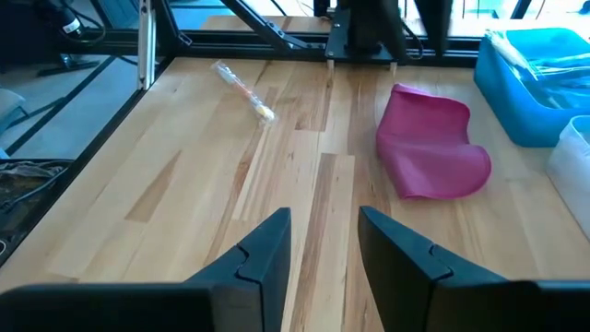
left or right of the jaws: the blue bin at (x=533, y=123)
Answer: Right.
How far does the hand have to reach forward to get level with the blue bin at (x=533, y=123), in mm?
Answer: 251 mm.
